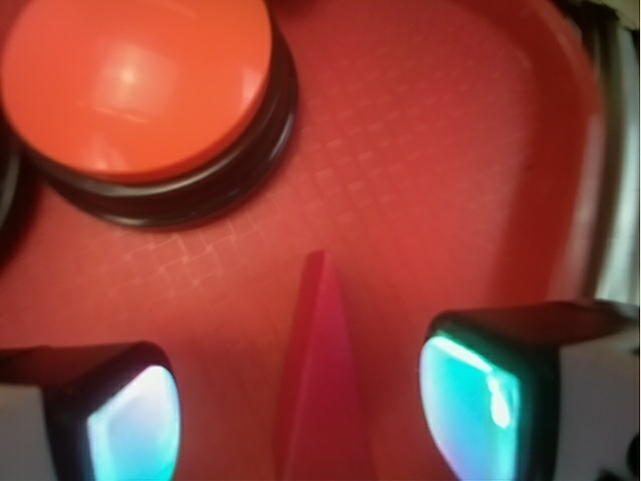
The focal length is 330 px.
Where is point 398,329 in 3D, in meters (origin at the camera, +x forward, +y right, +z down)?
(0.109, 0.031, 0.028)

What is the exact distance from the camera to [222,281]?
10.5 cm

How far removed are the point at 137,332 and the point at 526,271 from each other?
13.2 centimetres

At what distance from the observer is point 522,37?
124 mm

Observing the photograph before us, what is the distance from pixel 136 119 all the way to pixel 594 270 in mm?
149

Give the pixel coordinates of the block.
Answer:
[323, 382]

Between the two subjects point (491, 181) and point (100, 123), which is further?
point (491, 181)

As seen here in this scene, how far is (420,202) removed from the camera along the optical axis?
11.4 cm

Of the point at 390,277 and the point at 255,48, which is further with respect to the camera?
the point at 390,277

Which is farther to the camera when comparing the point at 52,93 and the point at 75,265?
the point at 75,265

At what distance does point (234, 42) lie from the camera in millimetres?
79

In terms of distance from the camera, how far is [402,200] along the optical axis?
0.374ft

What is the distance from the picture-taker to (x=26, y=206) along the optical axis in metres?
0.102

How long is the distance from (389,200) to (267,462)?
0.307 feet

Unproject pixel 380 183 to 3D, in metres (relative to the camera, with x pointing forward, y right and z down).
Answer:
(0.114, 0.026, -0.021)

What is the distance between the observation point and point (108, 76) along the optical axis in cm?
7.5

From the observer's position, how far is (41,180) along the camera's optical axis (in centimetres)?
10.3

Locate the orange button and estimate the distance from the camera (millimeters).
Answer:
[135, 86], 75 millimeters
